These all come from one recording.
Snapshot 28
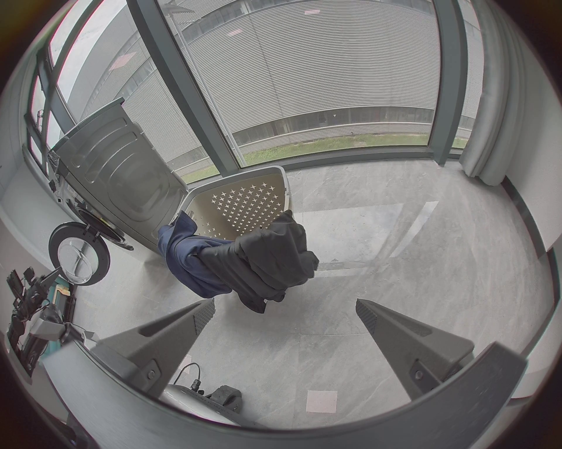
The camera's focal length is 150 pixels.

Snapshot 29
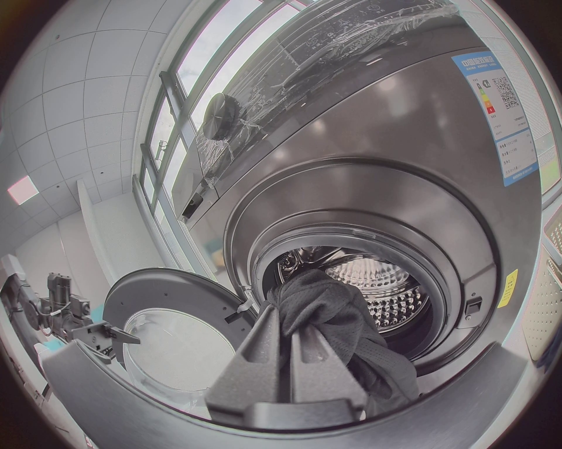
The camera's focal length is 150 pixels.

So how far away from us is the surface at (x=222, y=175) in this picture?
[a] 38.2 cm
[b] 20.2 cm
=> [b]
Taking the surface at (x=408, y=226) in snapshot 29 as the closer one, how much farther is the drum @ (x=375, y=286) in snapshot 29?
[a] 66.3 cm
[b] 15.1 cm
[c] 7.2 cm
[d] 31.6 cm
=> [d]
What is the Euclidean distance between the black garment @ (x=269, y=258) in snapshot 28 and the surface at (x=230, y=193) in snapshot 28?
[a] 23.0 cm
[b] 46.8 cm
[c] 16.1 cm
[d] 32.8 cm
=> [d]
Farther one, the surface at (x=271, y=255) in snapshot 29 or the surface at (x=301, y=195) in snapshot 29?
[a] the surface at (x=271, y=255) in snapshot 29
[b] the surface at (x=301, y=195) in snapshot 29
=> [a]
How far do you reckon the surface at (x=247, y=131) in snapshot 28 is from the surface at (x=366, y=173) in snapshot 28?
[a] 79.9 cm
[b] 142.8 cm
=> [a]
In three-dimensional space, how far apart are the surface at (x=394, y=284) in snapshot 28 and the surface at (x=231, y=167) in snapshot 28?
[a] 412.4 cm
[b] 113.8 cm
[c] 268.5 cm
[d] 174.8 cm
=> [b]
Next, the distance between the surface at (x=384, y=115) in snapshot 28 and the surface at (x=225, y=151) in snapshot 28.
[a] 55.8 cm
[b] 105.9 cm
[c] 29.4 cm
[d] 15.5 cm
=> [b]
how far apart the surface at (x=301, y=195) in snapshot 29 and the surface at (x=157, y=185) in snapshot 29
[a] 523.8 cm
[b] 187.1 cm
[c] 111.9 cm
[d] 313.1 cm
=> [d]
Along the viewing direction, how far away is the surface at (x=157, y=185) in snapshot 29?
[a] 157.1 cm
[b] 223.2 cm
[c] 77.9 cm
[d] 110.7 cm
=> [b]
